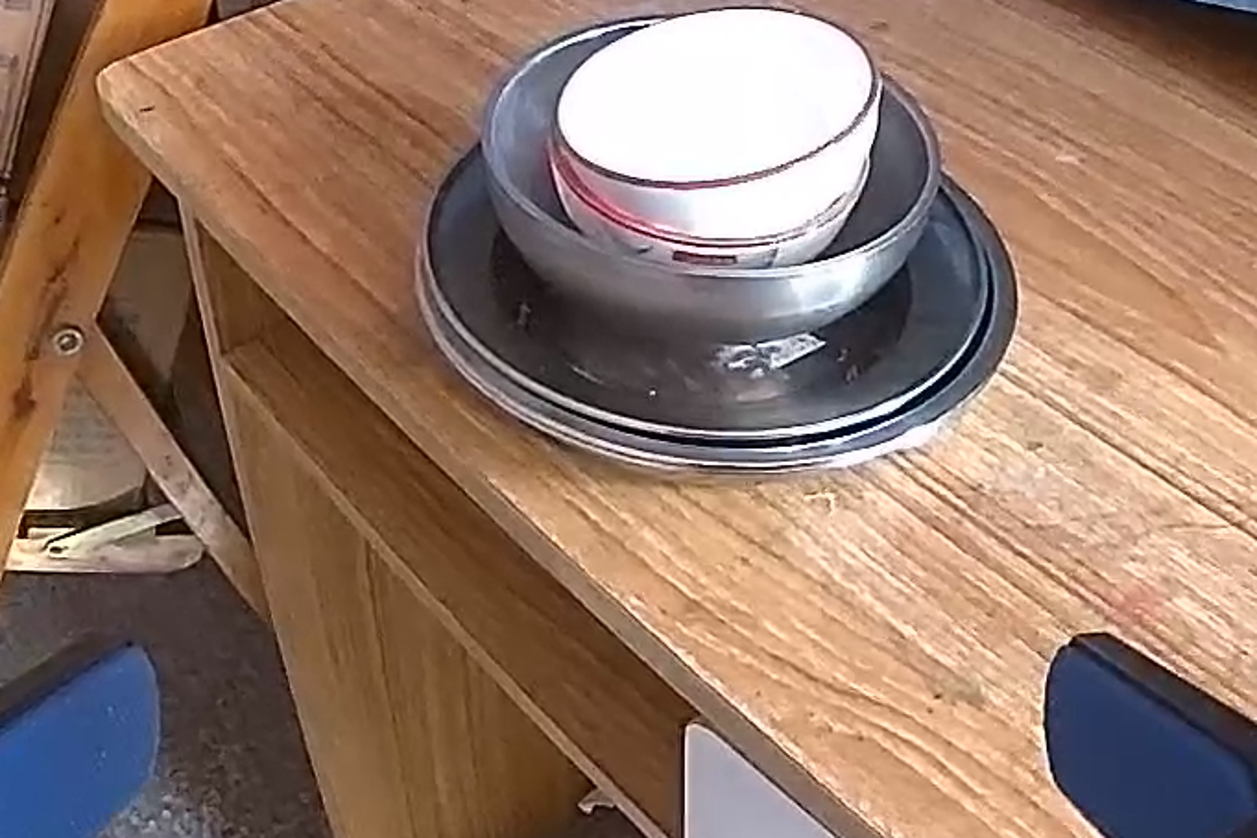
Prompt: Checking: how far is the grey bowl at (713,303) from my camera right now?
Response: roughly 34.0 cm

Prompt: To pick up the white bowl at (733,120), how wide is it across?
Response: roughly 8.5 cm

Prompt: In this picture, how far from the camera is the white bowl at (733,120)?
Response: roughly 35.7 cm

